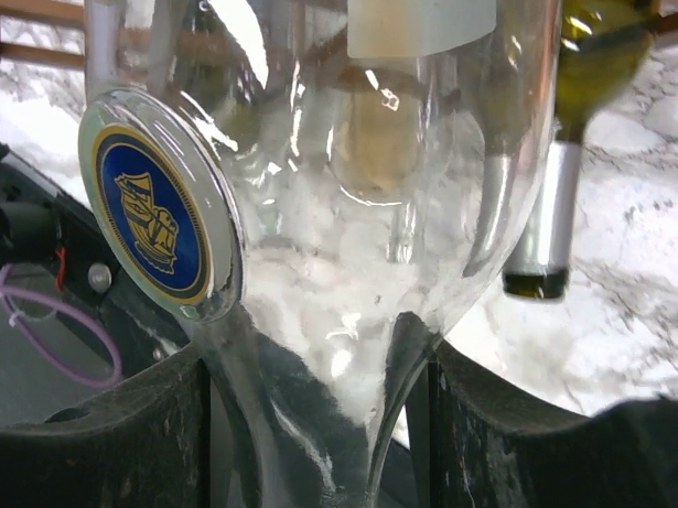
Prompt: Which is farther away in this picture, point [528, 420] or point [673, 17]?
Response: Point [673, 17].

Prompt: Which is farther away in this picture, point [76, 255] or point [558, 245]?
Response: Point [76, 255].

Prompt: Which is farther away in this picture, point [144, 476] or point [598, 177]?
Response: Point [598, 177].

